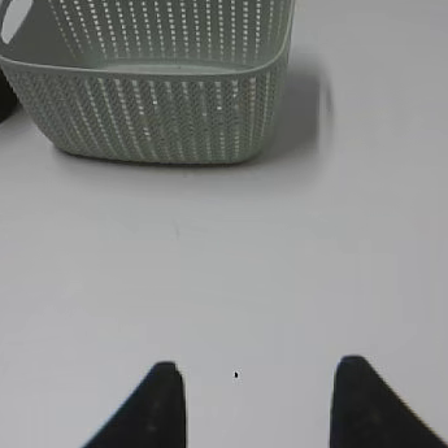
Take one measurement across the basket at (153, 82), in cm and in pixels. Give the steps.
Physical size ≈ 18.2 cm
Opposite edges: (8, 78), (285, 78)
Size in pixels = 285 - 8 = 277 px
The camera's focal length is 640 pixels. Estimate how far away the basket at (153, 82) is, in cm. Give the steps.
Depth = focal length * physical size / size in pixels = 640 * 18.2 / 277 = 42.1 cm
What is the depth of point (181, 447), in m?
0.111
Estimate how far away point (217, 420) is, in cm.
35.3
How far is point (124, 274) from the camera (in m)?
0.416
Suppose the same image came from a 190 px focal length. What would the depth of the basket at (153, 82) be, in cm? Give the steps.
Depth = focal length * physical size / size in pixels = 190 * 18.2 / 277 = 12.5 cm
